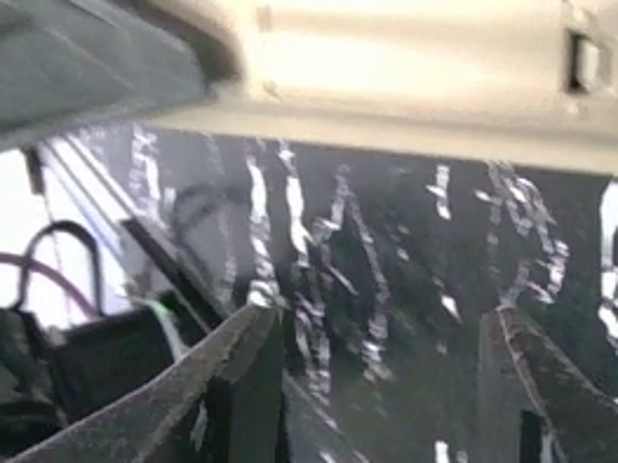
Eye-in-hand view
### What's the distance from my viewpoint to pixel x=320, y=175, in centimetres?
around 34.7 cm

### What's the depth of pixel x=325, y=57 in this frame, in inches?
around 7.4 in

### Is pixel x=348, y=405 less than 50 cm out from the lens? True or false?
true

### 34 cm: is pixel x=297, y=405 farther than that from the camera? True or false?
true

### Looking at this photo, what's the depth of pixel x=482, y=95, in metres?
around 0.182 m

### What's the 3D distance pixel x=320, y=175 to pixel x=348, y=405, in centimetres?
around 8.9 cm

